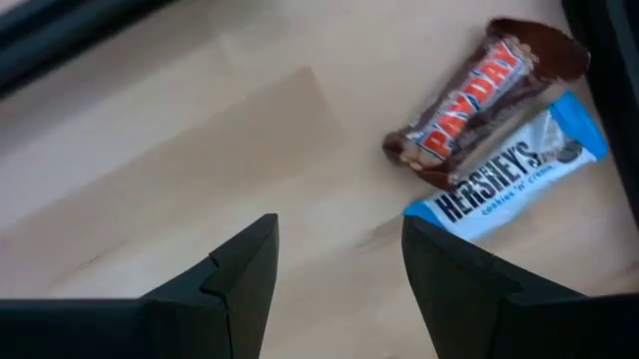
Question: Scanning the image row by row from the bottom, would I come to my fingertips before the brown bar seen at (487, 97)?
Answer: Yes.

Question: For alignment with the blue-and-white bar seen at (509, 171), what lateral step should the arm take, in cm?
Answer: Right: 8 cm.

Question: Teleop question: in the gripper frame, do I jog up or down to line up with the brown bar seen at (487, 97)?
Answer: Up.

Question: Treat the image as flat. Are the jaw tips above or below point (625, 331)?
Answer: Above.

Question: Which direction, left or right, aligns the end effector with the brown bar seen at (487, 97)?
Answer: Right.

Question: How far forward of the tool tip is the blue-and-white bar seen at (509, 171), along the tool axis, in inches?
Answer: ~2 in.

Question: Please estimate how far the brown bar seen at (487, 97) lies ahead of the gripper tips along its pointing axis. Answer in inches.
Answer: ~2 in.

